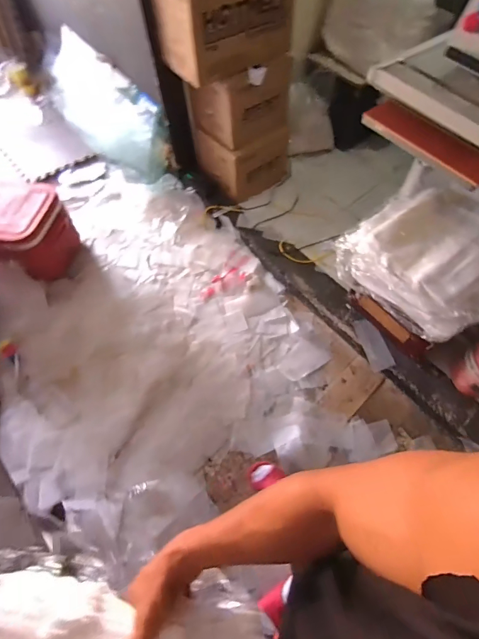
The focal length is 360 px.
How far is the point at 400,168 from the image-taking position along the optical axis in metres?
2.090

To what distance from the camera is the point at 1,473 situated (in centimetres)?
75.4

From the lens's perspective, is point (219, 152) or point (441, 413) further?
point (219, 152)

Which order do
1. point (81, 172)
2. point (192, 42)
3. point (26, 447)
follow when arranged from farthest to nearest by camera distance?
point (81, 172)
point (26, 447)
point (192, 42)

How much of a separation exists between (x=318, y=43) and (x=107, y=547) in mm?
2581

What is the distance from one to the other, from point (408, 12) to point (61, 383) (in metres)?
2.305

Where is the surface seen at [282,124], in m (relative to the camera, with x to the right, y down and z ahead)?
(0.233, -1.048, 1.841)

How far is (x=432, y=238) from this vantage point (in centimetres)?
121.6

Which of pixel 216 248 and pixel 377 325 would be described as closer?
pixel 377 325

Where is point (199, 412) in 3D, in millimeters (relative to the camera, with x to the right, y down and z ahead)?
(-156, 382, 1574)

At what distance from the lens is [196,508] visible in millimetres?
1406

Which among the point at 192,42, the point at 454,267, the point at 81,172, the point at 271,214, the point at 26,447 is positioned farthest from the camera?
the point at 81,172

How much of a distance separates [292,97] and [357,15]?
1.590 feet

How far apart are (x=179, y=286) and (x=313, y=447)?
99.9 cm

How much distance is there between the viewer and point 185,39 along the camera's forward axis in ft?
4.350

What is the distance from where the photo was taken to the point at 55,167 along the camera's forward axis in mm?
2404

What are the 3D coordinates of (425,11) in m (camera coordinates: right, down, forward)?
(0.848, -1.412, 1.453)

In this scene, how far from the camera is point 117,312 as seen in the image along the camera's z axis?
181.0 cm

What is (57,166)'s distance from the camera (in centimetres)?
239.4

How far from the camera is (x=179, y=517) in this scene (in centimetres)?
139.5

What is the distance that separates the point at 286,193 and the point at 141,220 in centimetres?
86.6

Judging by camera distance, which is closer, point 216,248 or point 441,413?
point 441,413

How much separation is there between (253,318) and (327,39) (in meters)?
1.580
